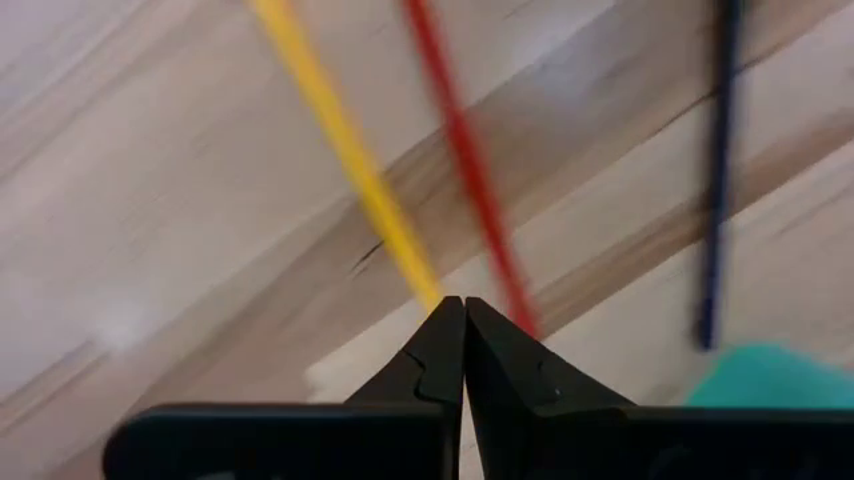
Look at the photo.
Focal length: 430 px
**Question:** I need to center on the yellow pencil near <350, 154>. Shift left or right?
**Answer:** left

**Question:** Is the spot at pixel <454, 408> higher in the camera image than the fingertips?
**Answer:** no

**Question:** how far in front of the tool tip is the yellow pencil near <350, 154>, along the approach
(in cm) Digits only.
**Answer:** 4.5

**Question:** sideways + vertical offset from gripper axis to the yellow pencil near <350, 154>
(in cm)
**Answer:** left: 3.6 and up: 3.5

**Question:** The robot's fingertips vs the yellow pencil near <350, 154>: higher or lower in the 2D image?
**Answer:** lower

